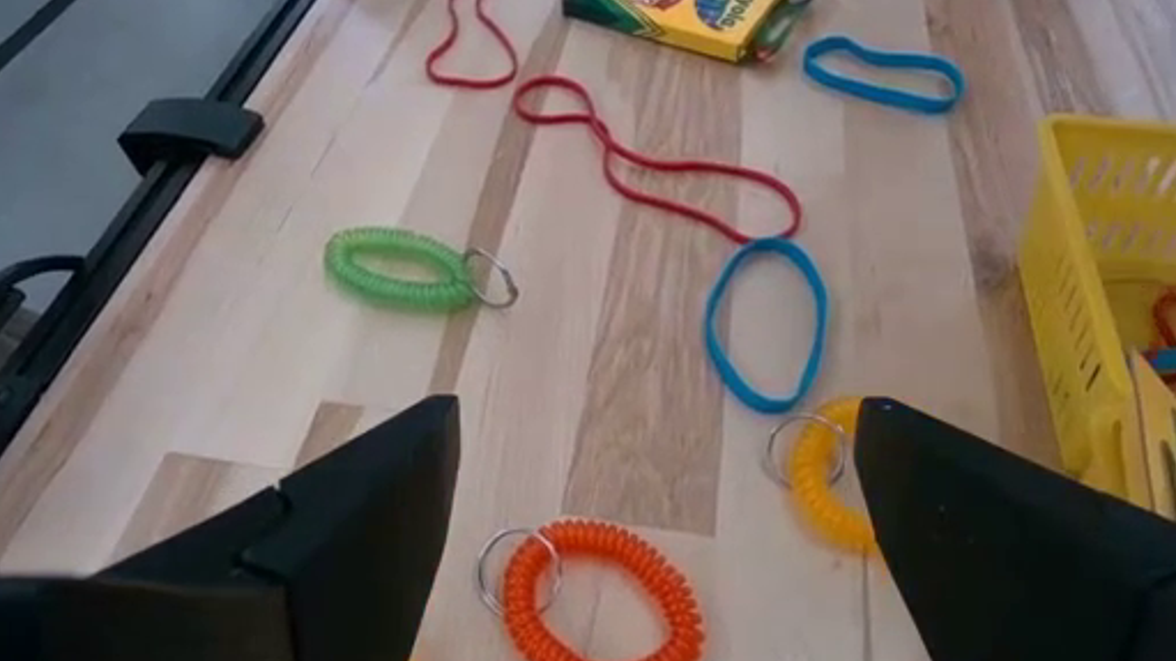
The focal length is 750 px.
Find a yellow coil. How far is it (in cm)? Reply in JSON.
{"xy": [841, 523], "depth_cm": 21.5}
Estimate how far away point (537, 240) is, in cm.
29.3
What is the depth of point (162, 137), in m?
0.328
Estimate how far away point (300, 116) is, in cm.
34.4
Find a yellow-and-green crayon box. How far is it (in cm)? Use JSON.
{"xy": [712, 5], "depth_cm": 36.4}
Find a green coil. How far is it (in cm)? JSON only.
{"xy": [431, 295], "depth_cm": 27.2}
